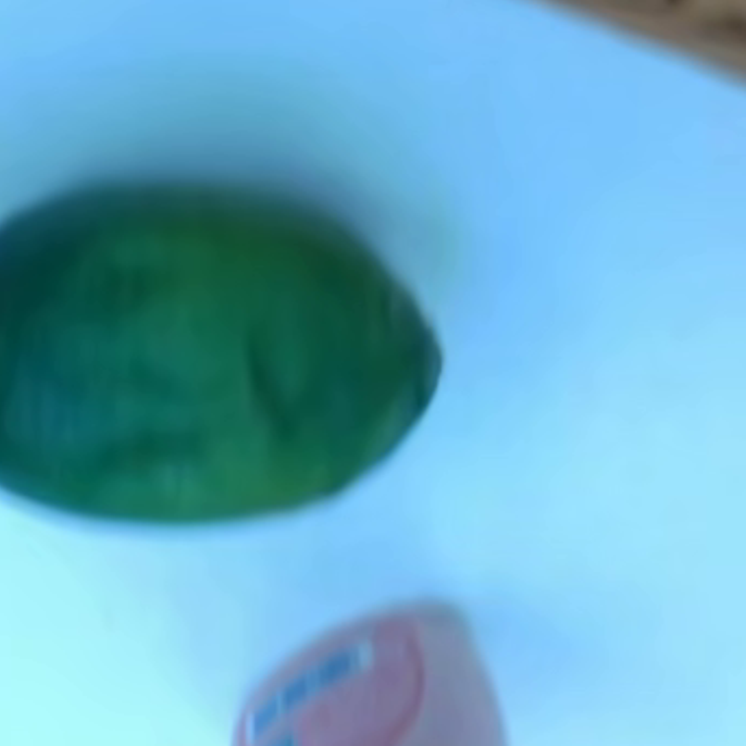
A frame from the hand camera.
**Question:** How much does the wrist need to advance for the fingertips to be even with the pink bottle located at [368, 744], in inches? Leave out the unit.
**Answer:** 3.6

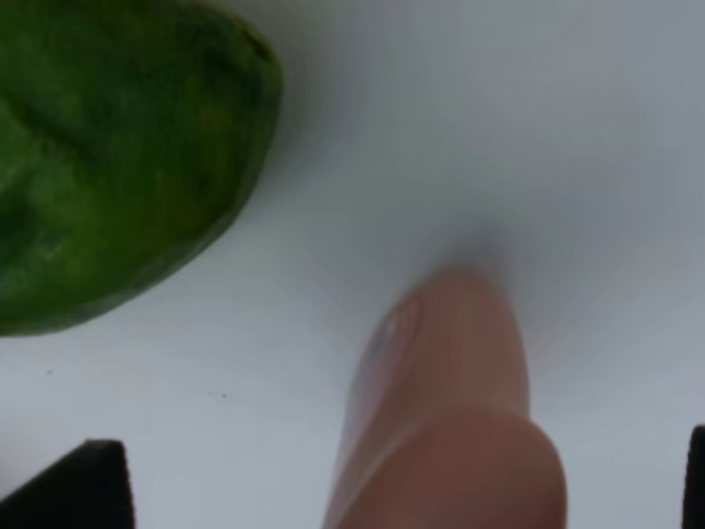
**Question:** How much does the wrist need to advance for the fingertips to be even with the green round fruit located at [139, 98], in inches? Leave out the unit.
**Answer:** 1.1

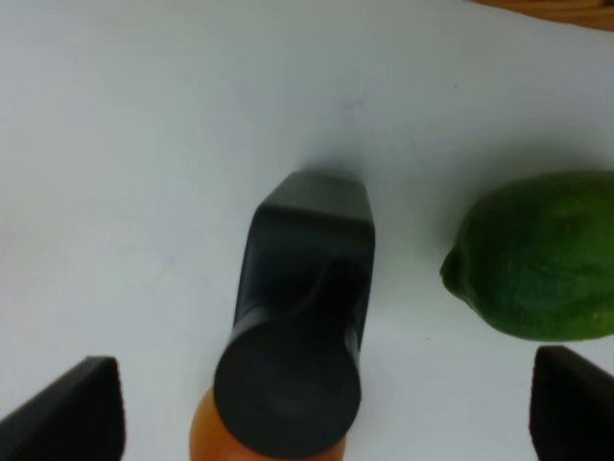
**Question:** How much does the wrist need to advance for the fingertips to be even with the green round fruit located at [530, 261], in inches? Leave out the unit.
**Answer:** 3.0

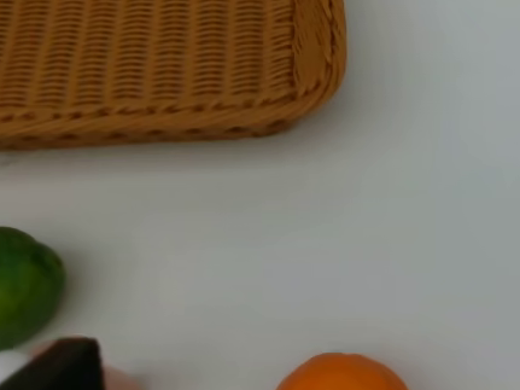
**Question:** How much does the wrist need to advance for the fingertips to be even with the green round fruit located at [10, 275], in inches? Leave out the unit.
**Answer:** 8.7

